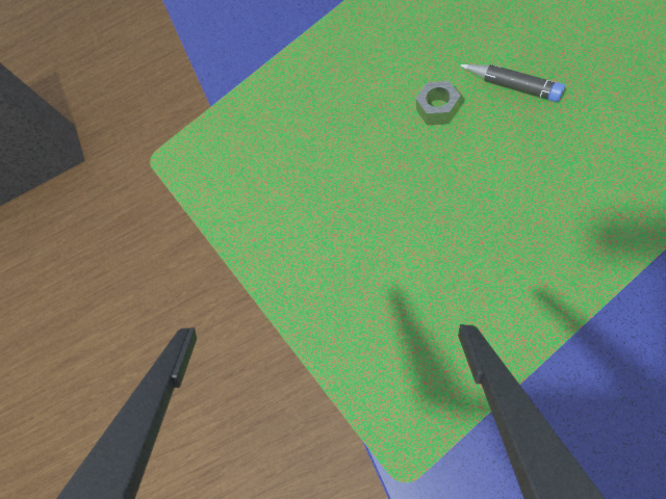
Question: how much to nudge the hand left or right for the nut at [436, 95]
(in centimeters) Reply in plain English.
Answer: Close to 9.7 cm to the right.

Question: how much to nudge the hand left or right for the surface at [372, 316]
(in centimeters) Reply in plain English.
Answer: Close to 3.4 cm to the right.

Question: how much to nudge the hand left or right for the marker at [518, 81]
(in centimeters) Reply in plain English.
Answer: Close to 16.1 cm to the right.

